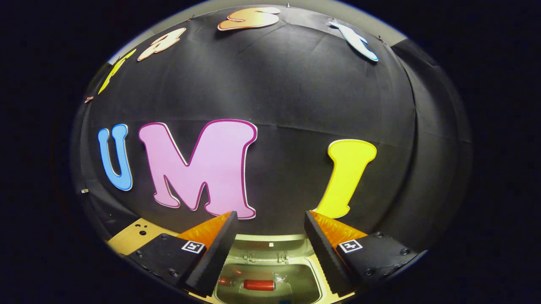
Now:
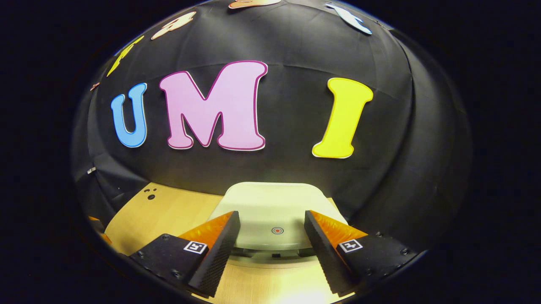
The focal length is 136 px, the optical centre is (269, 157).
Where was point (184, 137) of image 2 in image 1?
[170, 197]
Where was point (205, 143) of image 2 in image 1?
[192, 207]
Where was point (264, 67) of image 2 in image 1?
[253, 131]
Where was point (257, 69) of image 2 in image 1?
[244, 132]
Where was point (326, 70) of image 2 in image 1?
[327, 131]
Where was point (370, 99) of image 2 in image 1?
[373, 157]
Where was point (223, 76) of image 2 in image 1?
[205, 139]
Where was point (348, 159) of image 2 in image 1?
[344, 216]
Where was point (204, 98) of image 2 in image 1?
[186, 163]
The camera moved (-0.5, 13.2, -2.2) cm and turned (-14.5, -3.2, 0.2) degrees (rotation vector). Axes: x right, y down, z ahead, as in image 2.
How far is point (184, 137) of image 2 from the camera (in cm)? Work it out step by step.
Same point in image 1: (170, 197)
Lens distortion: too large to triangulate
Depth ~ 37.7 cm
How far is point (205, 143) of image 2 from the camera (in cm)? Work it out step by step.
Same point in image 1: (192, 207)
Lens distortion: too large to triangulate
Depth ~ 39.6 cm
